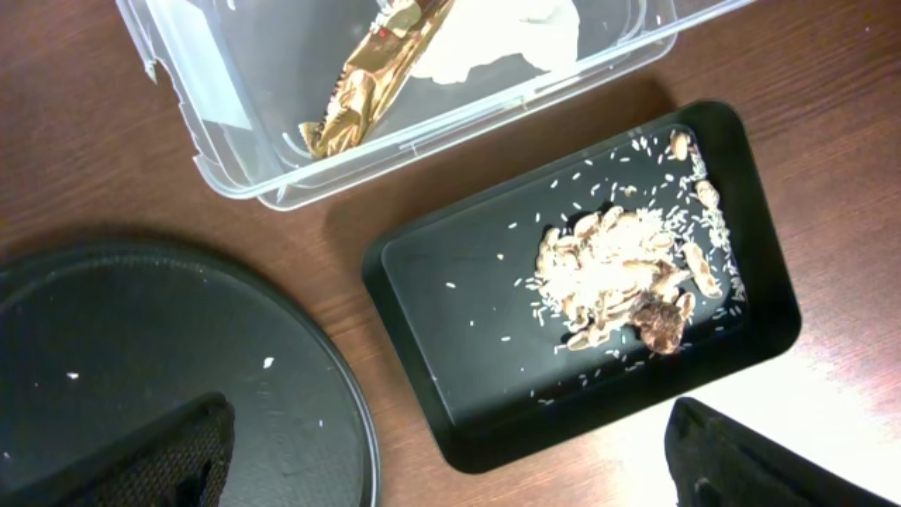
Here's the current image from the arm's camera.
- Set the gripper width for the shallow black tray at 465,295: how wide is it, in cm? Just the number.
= 18.8
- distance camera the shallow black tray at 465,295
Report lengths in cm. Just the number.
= 34.7
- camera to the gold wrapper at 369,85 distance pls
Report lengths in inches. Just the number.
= 11.4
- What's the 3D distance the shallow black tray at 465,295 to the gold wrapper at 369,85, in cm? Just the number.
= 16.3
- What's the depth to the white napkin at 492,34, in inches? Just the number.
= 11.9
